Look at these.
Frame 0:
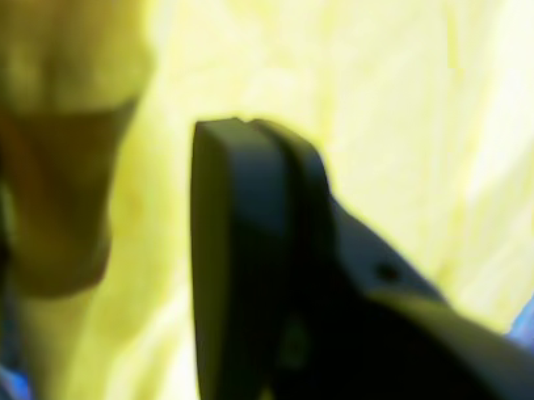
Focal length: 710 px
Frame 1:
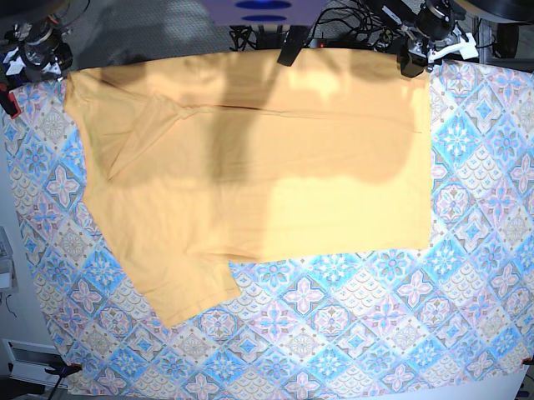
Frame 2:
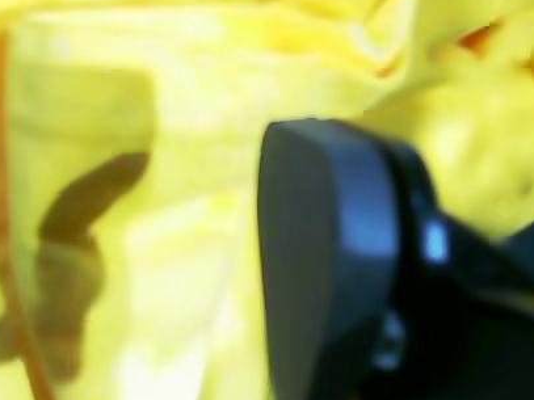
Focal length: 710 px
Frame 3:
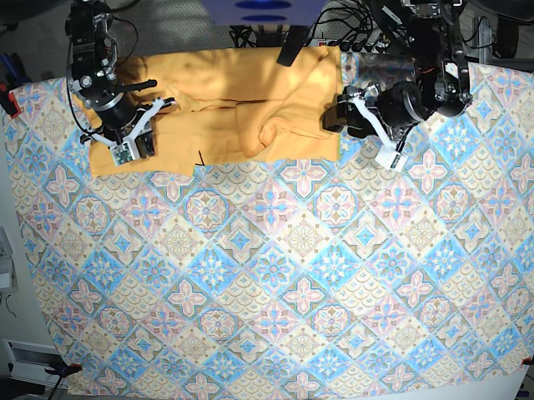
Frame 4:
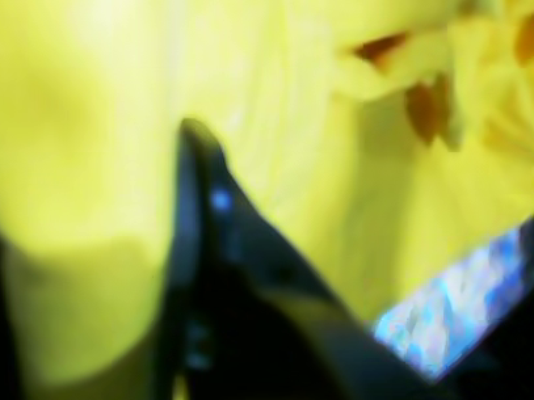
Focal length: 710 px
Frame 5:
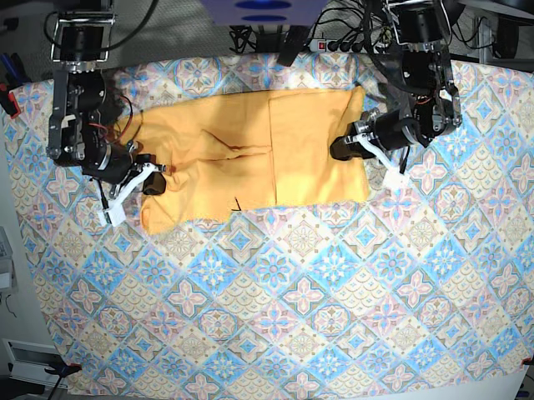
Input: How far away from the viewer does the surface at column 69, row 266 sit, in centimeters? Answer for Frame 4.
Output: 8.4
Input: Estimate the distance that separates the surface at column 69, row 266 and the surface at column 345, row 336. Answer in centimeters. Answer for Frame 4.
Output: 3.3
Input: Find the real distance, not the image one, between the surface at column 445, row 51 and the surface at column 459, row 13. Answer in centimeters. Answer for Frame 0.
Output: 1.5
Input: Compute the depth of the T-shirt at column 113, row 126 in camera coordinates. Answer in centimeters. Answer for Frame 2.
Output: 18.7
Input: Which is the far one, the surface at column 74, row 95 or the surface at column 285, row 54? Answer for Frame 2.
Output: surface at column 285, row 54
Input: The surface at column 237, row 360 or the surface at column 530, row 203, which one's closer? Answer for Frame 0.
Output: surface at column 237, row 360
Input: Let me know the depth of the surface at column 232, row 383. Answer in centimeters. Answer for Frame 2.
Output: 24.0
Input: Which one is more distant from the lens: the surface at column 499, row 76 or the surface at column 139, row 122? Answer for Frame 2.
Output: surface at column 499, row 76
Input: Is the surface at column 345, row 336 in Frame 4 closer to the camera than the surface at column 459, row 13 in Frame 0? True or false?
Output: true
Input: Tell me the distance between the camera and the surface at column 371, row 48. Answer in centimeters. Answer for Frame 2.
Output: 23.7
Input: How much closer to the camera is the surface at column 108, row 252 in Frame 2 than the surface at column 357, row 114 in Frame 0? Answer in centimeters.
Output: 5.6
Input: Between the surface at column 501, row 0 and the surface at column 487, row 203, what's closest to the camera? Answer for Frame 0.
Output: surface at column 501, row 0
